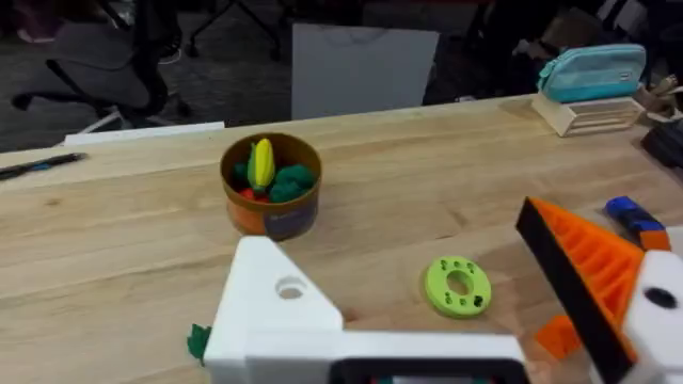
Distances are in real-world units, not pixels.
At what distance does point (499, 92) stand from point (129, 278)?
8.076ft

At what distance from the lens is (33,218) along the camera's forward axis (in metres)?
0.55

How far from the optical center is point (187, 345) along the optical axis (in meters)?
0.45

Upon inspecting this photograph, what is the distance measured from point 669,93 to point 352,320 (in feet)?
2.78

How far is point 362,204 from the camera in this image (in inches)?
24.75

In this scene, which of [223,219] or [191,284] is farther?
[223,219]

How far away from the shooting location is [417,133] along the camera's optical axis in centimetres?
76.1

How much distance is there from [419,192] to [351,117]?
0.717ft

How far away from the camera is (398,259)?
56.7 cm

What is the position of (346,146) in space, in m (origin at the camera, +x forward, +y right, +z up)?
(0.715, 0.014, 0.091)

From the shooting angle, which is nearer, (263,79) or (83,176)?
(83,176)

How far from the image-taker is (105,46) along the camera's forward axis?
156.8 centimetres

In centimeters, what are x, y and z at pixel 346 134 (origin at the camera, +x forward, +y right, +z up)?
(73.6, 1.5, 11.5)

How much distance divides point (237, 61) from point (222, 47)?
18.4 centimetres

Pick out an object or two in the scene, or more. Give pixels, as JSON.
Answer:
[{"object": "bare white holder", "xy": [268, 310]}]

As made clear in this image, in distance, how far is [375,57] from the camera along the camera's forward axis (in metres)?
1.66

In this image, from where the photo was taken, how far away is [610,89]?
2.646 ft

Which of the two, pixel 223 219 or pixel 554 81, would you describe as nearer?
pixel 223 219
